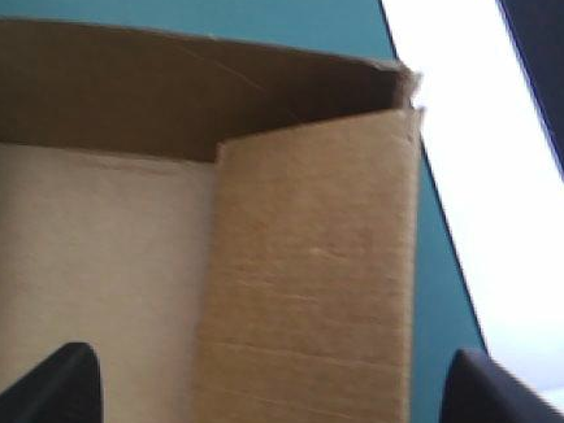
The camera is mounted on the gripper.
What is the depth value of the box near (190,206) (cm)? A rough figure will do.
approx. 32 cm
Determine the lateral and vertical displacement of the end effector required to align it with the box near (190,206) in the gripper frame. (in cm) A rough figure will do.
4 cm left, 3 cm down
